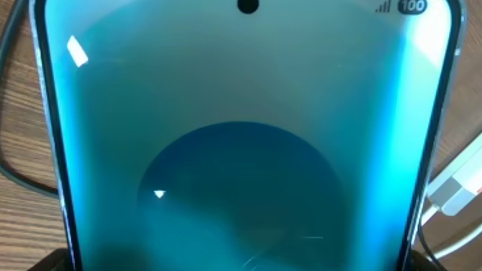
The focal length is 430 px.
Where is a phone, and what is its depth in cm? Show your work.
Location: (246, 80)
Endpoints: (55, 159), (430, 159)
Span in pixels = 430 - 55 = 375 px
Physical span ≈ 6.7 cm
Distance from the camera = focal length * physical span / span in pixels = 430 * 6.7 / 375 = 7.7 cm
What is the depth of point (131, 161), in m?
0.08
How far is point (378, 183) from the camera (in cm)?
7.7
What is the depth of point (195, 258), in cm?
8.4
